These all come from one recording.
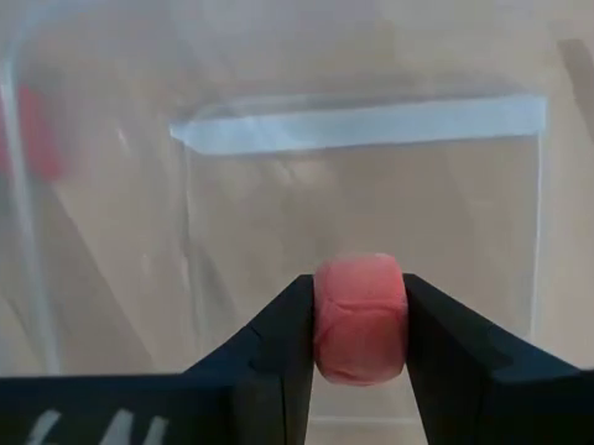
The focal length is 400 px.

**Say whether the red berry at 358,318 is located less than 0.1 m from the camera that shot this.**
yes

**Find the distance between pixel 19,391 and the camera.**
It's roughly 0.037 m from the lens.

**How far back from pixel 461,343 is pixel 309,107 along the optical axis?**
0.064 m behind.

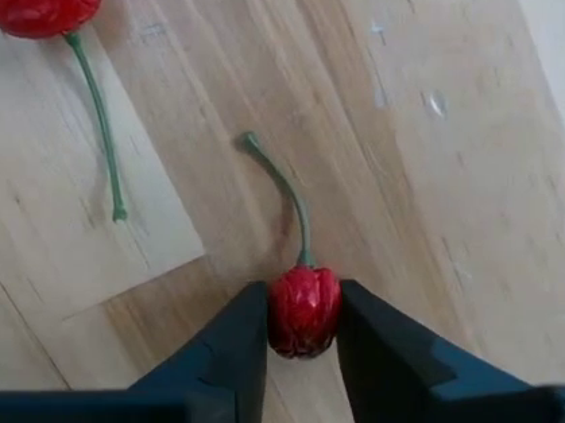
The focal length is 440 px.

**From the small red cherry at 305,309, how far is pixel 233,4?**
Roughly 0.067 m.

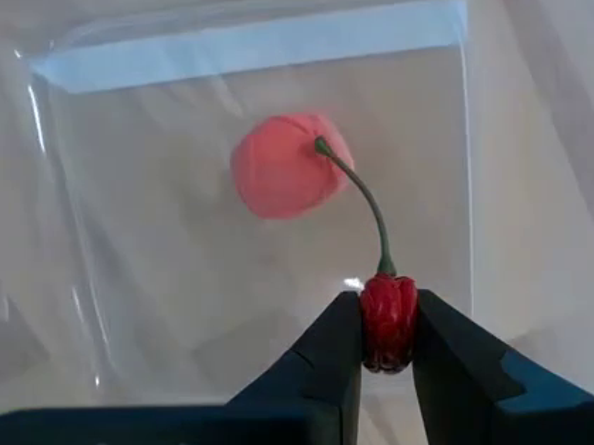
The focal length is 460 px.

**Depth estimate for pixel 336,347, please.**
Somewhere near 0.075 m.

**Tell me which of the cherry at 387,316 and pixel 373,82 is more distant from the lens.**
I think pixel 373,82.

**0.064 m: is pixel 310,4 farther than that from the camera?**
yes

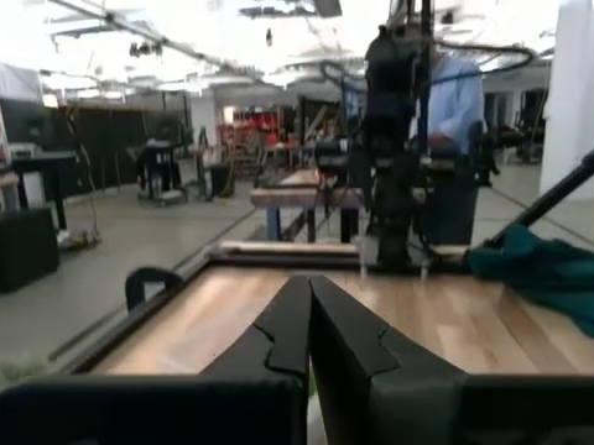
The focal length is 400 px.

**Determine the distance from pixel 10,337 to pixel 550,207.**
2.746 m or so.

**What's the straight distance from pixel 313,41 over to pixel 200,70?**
Somewhere around 1.510 m.

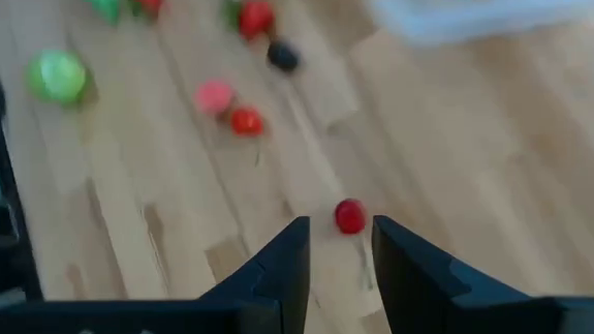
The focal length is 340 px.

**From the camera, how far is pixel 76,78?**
Approximately 0.341 m.

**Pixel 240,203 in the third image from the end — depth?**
0.137 m from the camera.

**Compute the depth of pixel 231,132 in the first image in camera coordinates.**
Estimated at 0.136 m.

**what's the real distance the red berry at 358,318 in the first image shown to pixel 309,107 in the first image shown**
Around 0.074 m, point to point.

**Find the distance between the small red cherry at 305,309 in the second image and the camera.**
About 0.091 m.

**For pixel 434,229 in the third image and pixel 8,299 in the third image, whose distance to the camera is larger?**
The farther one is pixel 8,299 in the third image.

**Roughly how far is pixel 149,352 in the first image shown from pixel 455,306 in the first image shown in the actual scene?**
Approximately 0.121 m.

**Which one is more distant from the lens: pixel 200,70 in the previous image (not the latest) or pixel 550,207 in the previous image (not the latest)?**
Pixel 200,70 in the previous image (not the latest) is deeper.

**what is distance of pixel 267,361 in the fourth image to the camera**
The camera is 0.061 m from pixel 267,361 in the fourth image.

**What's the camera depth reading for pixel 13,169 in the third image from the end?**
It's 0.145 m away.

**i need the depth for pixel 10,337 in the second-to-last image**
About 2.274 m.

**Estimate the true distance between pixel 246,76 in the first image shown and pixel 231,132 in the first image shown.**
It comes to 0.019 m.

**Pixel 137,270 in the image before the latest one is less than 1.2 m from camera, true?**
yes

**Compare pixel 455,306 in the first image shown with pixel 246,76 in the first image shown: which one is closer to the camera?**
Pixel 455,306 in the first image shown, it seems.

